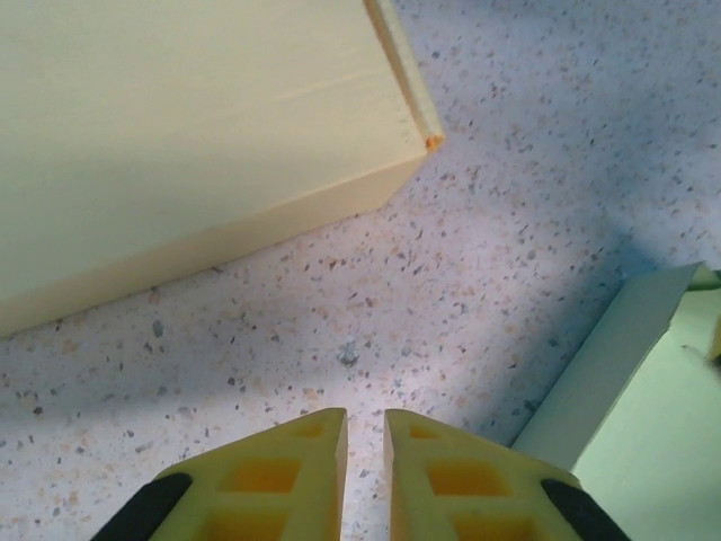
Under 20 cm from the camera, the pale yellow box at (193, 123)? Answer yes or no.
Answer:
Yes
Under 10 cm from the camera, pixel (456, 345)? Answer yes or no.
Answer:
No
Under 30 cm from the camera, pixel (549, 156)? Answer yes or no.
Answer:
Yes
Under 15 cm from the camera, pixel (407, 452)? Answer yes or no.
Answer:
Yes
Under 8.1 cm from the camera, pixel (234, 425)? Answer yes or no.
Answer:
No
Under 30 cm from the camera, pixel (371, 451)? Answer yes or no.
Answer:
Yes
